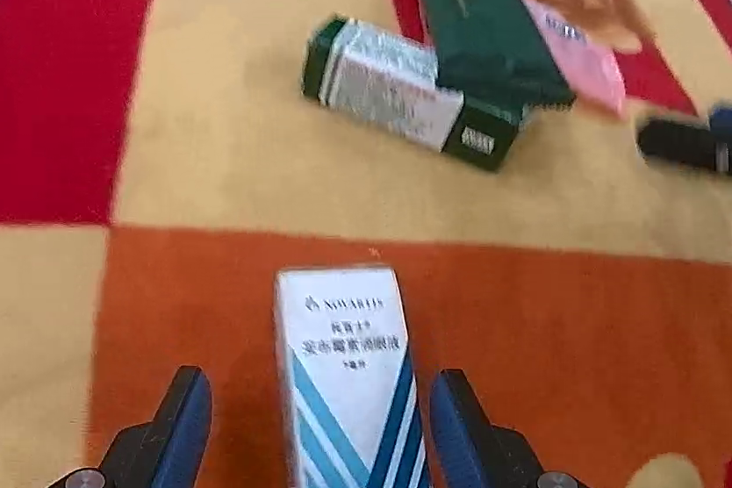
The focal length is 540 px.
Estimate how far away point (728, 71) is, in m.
0.247
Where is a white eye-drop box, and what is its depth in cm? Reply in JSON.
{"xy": [358, 466], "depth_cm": 10.6}
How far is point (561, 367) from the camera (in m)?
0.153
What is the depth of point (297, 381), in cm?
11.3
